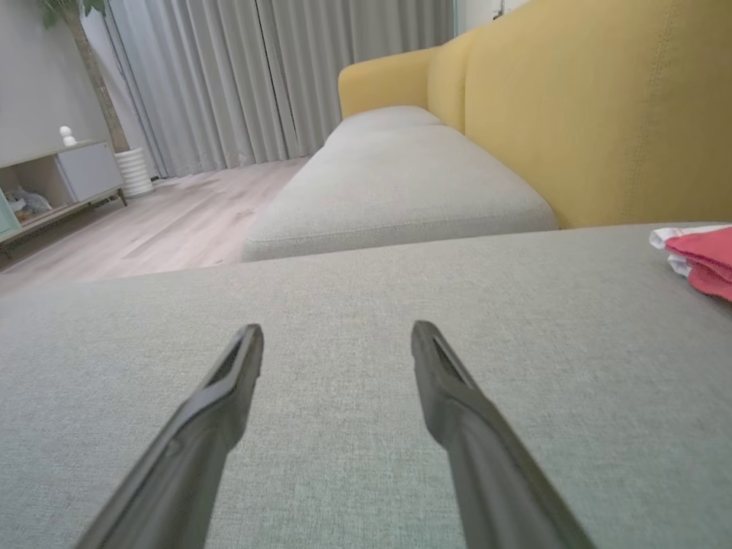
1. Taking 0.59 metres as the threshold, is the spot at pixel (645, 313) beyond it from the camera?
No.
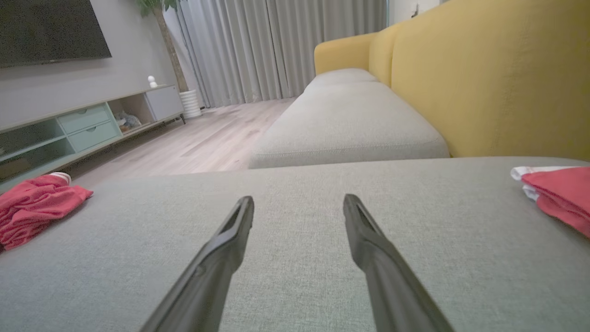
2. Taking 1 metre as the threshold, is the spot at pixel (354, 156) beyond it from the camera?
No.
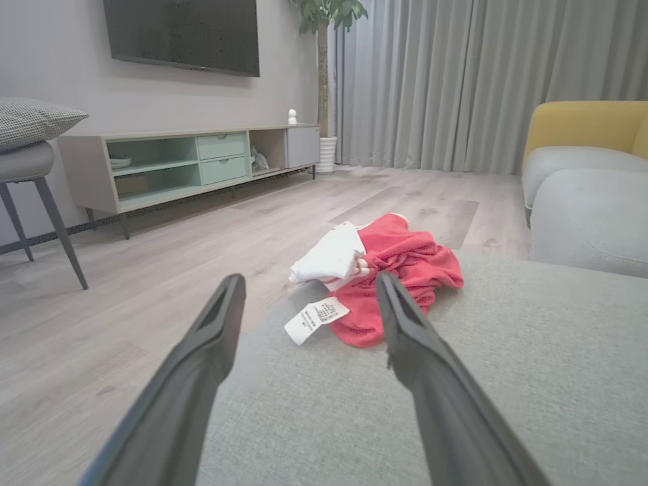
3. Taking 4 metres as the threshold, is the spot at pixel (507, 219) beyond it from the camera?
No.
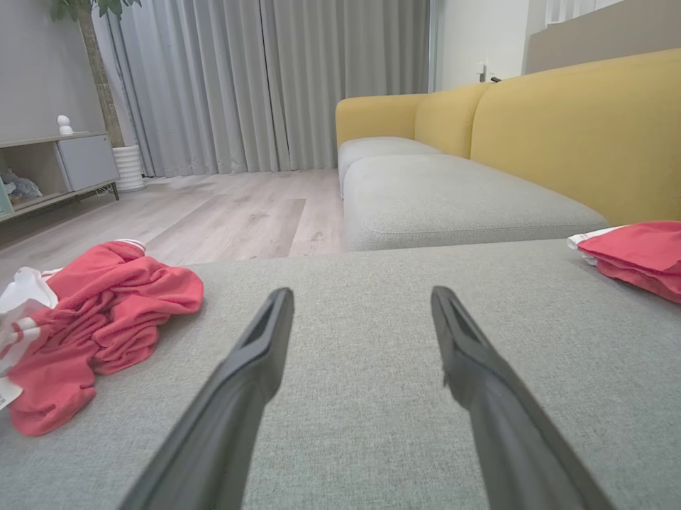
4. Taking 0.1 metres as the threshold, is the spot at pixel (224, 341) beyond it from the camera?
Yes.
